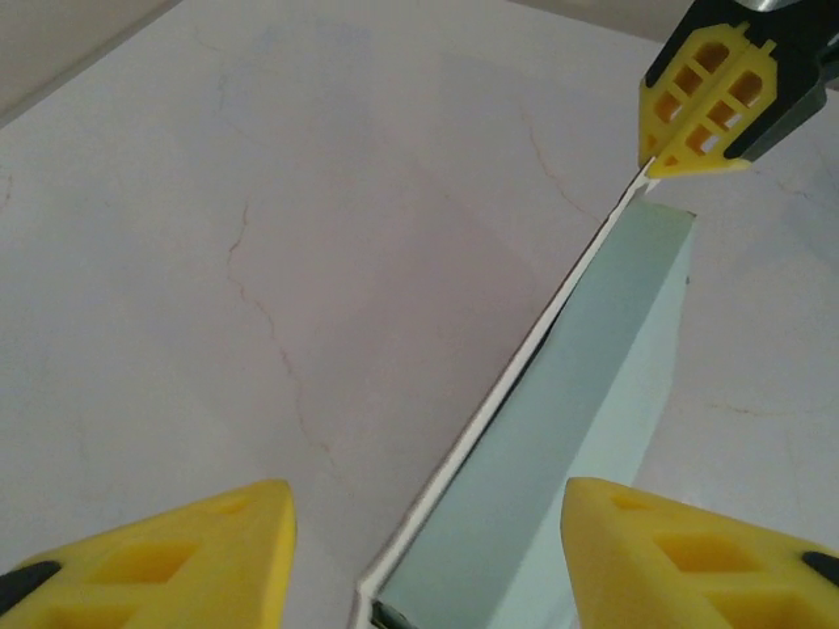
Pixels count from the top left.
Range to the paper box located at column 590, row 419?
About 6.5in
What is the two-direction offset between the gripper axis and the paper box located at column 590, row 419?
2.1in to the right, 1.2in down
